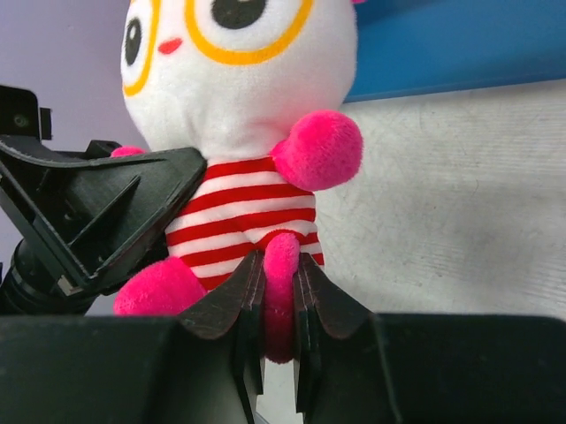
closer to camera: pixel <338, 212> or pixel <142, 272>? Reply in plain English. Answer: Pixel <142, 272>, it seems.
Between pixel <166, 119> and pixel <259, 344>, what's closest to the camera? Reply in plain English. Answer: Pixel <259, 344> is nearer the lens.
I want to know how far pixel <102, 90> is from pixel <338, 212>. Answer in centimetres. A rough figure will do. Reply in plain English. Answer: I get 48 cm.
